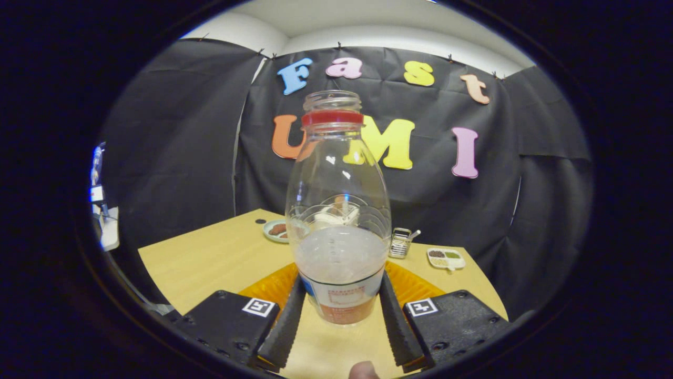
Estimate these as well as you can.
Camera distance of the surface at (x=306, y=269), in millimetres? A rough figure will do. 94 millimeters
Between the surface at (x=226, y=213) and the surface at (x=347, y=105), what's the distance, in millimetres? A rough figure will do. 1283 millimeters
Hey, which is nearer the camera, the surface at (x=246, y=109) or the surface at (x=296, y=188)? the surface at (x=296, y=188)
